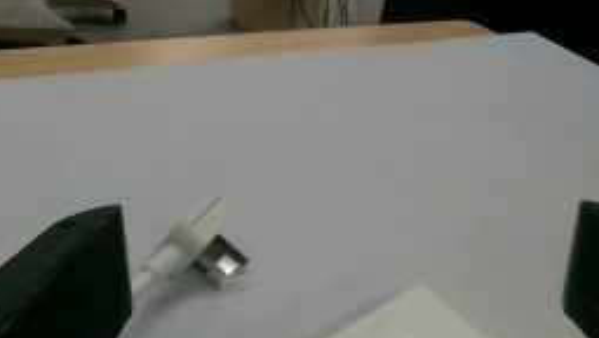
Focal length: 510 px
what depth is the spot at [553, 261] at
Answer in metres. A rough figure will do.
The camera is 0.30 m from the spot at [553, 261].
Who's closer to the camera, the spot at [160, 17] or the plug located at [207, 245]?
That's the plug located at [207, 245].
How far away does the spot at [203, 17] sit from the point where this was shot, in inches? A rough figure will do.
84 in, roughly.
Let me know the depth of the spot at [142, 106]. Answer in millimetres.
Around 369 mm.
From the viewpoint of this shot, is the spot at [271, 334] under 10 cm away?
Nope
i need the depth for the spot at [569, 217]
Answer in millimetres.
It's 347 mm away.
